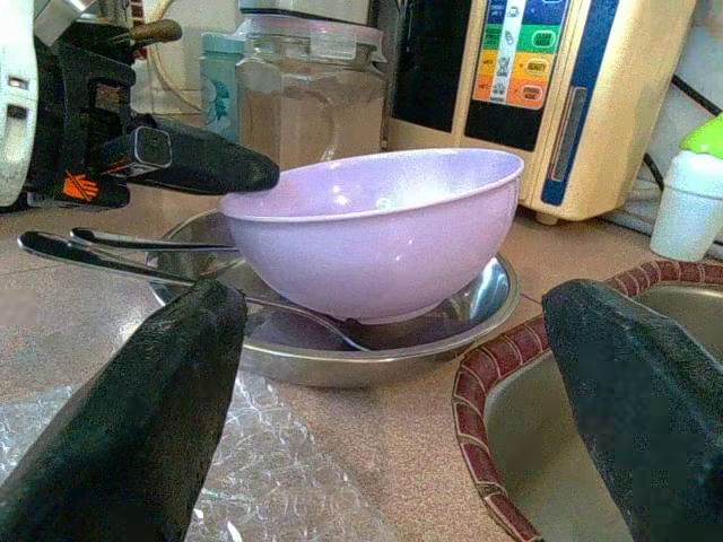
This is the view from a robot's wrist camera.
**what is the distance from camera to the surface at (31,280) minus the distance to the bowl seen at (373,237)
In cm, please. Just the number.**
9.0

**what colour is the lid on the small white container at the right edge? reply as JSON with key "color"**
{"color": "green"}

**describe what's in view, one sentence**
A robot gripper at the left is at the rim of a light purple bowl tilted on a metal dish with spoons, on a counter beside a sink, with a jar and a beige appliance behind and another gripper's dark fingers in the foreground.

**In this photo, does the surface at (355,355) lie less than 32cm from the point the shot was taken from?**
Yes

**Say how far the surface at (31,280) is from the bowl seen at (373,237). In cm, please. Just the number.**
21.2

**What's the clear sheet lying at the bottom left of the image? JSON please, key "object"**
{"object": "bubble wrap"}

